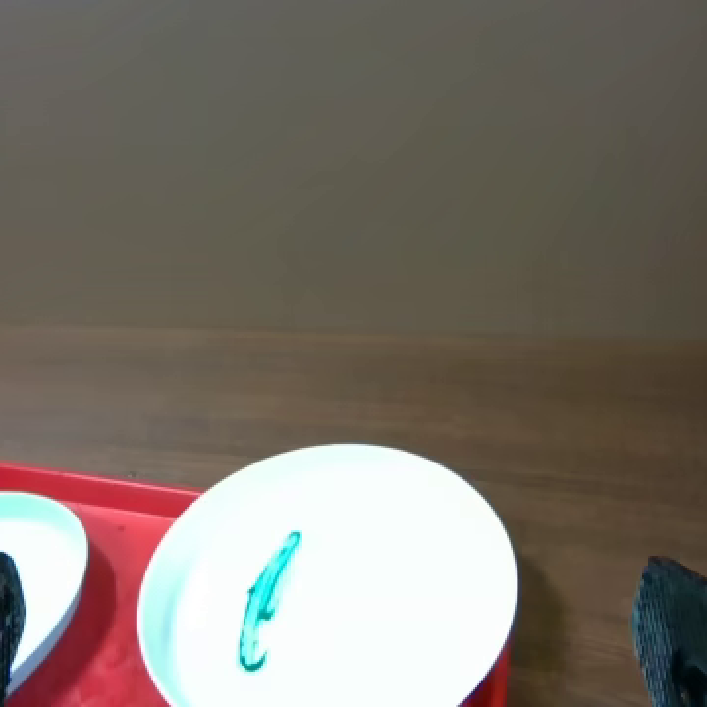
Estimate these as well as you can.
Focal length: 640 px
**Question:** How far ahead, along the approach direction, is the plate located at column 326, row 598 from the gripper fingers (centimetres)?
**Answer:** That'd be 17.0 cm.

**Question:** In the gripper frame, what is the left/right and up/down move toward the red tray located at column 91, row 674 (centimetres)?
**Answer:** Shift it 11.5 cm left and 19.8 cm down.

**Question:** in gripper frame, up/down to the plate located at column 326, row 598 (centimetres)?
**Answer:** 17.7 cm down.

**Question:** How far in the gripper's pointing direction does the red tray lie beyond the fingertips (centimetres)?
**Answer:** The red tray: 14.0 cm.

